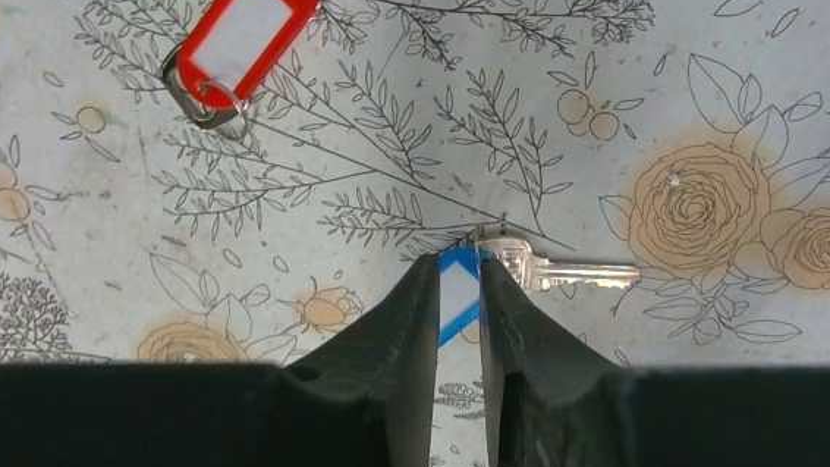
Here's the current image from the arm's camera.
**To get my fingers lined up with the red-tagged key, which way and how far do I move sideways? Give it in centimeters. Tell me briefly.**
From here, 5.2 cm to the left.

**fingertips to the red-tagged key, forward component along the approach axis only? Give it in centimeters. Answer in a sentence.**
The red-tagged key is 5.4 cm ahead.

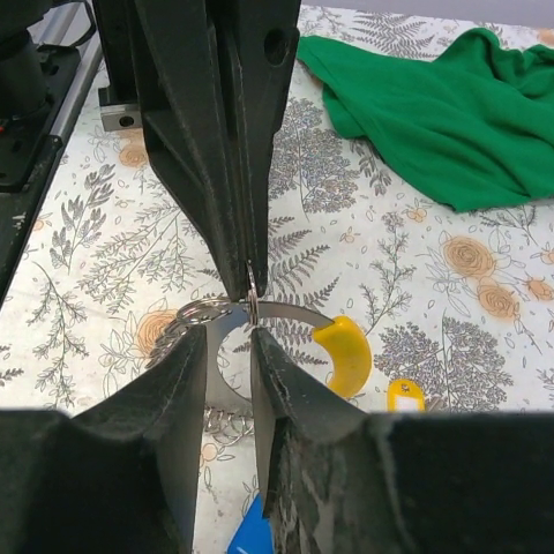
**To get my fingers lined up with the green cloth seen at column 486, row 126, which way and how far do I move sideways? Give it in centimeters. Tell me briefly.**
From here, 21.5 cm to the right.

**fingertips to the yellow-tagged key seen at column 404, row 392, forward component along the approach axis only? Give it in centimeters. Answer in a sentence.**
The yellow-tagged key seen at column 404, row 392 is 4.6 cm ahead.

